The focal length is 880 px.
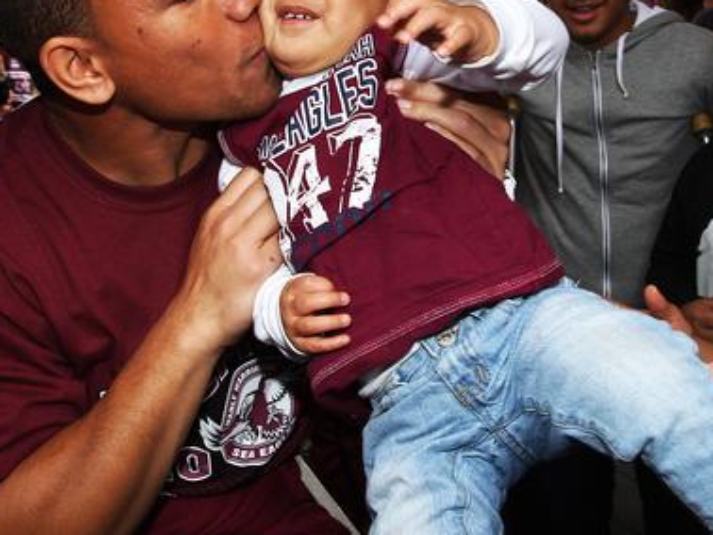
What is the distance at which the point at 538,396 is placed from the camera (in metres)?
1.61

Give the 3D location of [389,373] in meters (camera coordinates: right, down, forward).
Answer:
(0.06, 0.21, 1.72)

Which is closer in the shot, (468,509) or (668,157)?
(468,509)

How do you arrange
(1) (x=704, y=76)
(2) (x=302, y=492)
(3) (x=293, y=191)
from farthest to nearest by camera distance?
(1) (x=704, y=76) → (2) (x=302, y=492) → (3) (x=293, y=191)

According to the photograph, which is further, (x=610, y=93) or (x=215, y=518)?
(x=610, y=93)

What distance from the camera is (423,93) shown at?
207 cm

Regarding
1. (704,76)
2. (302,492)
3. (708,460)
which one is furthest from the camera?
(704,76)

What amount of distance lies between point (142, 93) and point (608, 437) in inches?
44.5

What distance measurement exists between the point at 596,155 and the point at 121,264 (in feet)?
6.85

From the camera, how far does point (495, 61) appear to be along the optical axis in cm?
186

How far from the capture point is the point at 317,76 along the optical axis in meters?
1.92

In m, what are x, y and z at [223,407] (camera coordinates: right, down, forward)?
(-0.29, 0.30, 1.91)

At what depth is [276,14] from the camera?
1.94 meters

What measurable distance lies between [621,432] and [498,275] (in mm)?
348

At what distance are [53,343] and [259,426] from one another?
487mm

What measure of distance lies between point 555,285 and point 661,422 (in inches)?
13.9

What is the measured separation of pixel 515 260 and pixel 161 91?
0.80 metres

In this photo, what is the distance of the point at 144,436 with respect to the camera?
62.7 inches

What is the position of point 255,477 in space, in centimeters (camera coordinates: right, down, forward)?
(-23, 47, 200)

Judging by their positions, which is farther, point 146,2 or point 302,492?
point 302,492

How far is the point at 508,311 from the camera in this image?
1.67 metres

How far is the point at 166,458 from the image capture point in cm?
165

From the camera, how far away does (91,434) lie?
1592 mm
